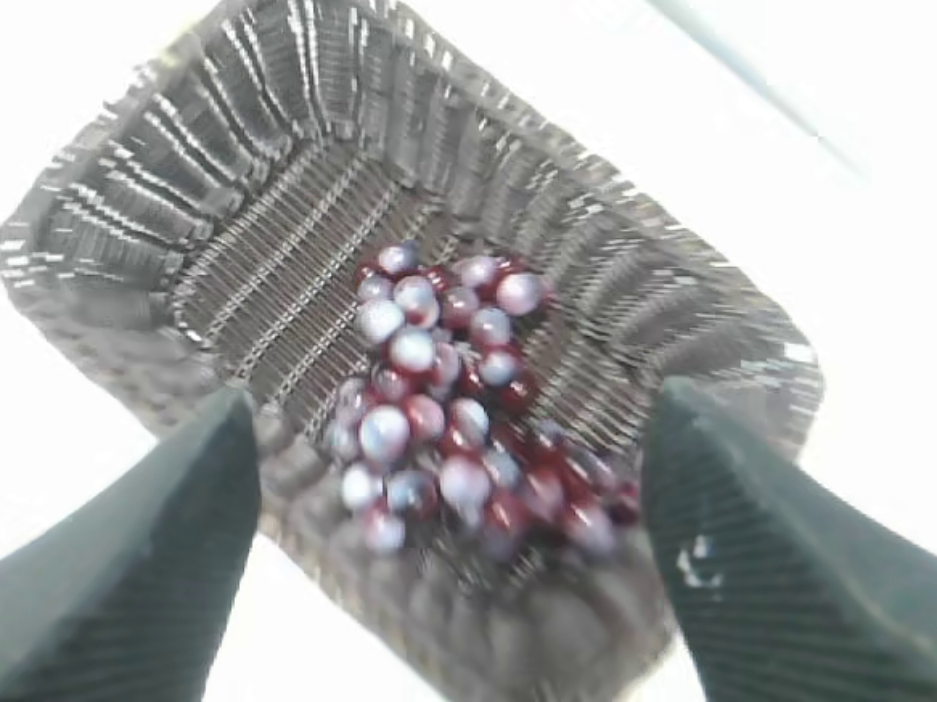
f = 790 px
Operator: Could you tell me how far to the left or right the basket at (x=137, y=188) is from the fingers, in meters? Round it.
Robot: left 0.14 metres
Operator: How far must I push the gripper forward so the fingertips line up with the basket at (x=137, y=188), in meters? Round it.
Robot: 0.25 metres
Operator: State the distance between the gripper fingertips and the grape at (x=452, y=395). [meters] Round it.
Robot: 0.24 metres
